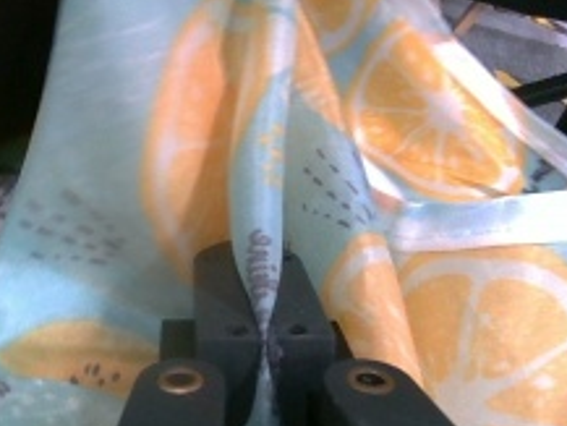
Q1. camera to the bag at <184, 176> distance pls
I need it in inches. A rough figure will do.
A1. 5 in

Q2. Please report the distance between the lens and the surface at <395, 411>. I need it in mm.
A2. 68 mm

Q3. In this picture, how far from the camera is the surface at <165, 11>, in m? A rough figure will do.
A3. 0.13 m

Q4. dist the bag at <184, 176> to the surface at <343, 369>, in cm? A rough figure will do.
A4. 6 cm

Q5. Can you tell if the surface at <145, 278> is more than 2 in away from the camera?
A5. yep

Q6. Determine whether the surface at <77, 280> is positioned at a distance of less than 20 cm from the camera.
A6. yep

